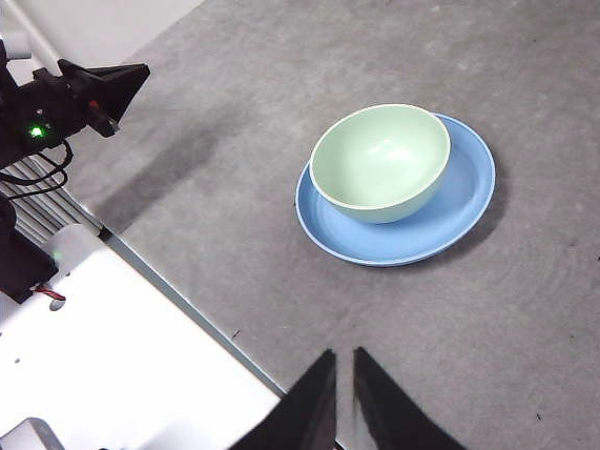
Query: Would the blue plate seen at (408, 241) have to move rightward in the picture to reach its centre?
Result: no
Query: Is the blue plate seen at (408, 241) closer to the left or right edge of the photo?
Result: right
